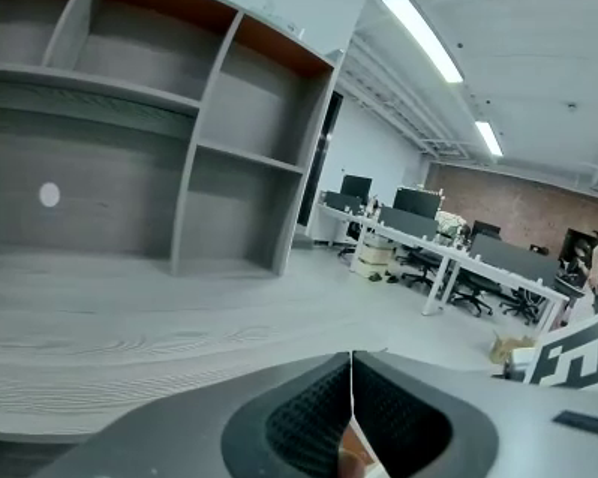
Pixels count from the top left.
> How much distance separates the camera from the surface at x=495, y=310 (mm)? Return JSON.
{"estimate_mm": 2553}
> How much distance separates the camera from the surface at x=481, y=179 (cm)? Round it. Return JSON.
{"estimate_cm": 372}
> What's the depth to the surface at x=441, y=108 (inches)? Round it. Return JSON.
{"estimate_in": 112}
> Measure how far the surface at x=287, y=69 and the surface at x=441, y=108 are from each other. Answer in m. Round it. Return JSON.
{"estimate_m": 3.62}
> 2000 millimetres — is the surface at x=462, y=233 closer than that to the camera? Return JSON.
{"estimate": false}
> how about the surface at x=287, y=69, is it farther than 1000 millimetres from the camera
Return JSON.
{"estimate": false}
